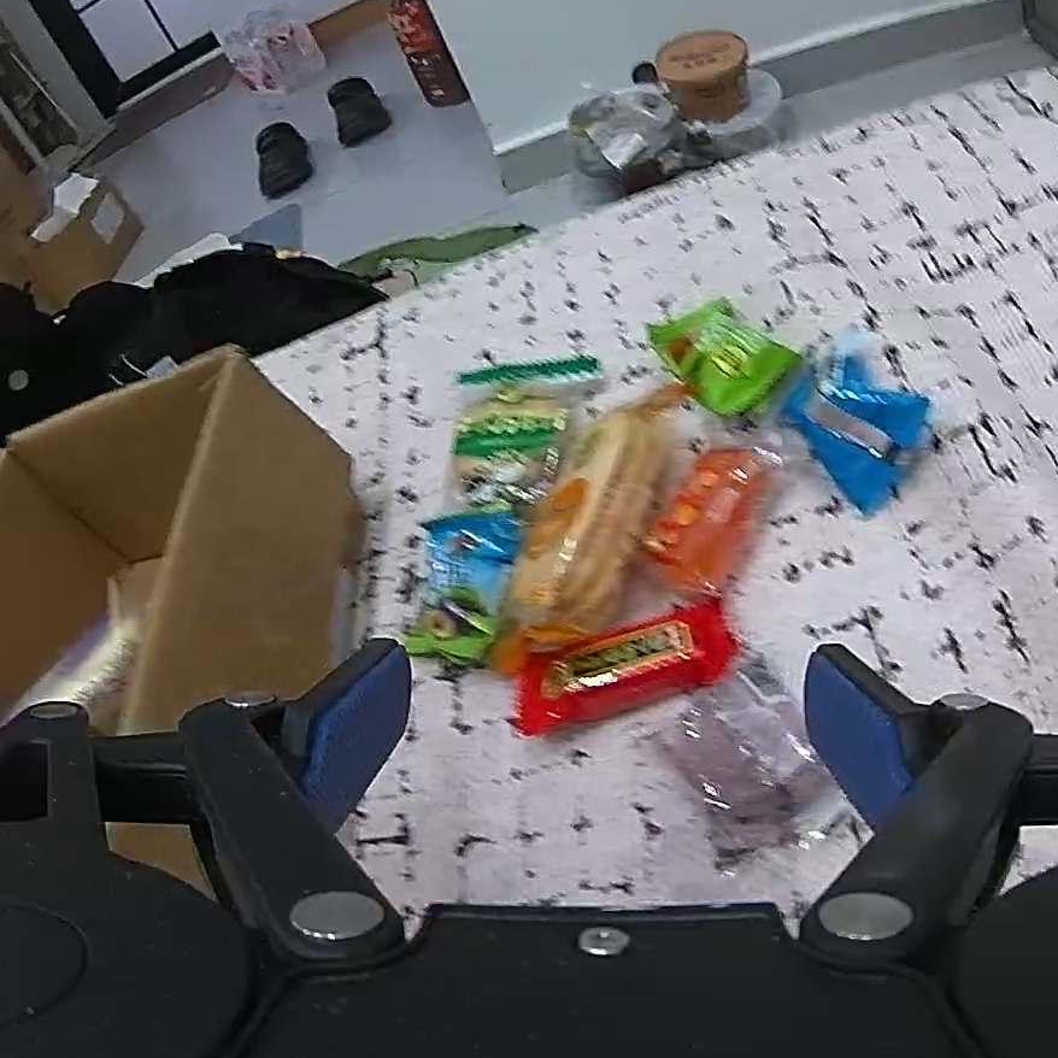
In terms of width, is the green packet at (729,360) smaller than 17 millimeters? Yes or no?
no

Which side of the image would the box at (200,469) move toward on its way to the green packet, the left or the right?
right

